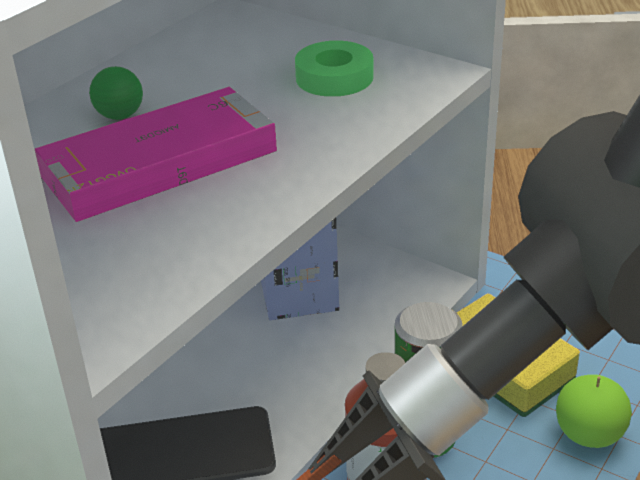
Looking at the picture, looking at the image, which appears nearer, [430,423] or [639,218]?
[639,218]

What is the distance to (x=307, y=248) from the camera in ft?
3.152

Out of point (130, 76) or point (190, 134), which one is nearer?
point (190, 134)

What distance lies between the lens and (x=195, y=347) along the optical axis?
97.8 cm

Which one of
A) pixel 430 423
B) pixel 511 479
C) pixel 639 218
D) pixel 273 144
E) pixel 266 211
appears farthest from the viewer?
pixel 511 479

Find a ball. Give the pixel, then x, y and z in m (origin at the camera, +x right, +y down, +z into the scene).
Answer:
(116, 92), at (-0.161, -0.117, 0.828)

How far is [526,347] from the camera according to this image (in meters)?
0.617

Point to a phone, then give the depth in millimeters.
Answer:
(192, 447), 867 millimeters

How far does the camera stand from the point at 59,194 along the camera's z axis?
0.755 meters

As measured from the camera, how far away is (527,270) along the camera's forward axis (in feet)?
1.991

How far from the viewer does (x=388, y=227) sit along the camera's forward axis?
1.080m

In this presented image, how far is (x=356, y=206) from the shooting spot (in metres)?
1.092

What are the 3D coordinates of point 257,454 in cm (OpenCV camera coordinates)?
(-5.1, 17.6, 85.8)

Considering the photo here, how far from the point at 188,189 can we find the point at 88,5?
0.281m

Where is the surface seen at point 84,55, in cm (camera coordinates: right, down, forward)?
(-20.7, -16.2, 92.0)

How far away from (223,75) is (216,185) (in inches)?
6.85

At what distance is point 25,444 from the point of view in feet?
2.127

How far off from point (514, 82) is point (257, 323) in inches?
19.90

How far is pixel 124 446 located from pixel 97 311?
0.245 m
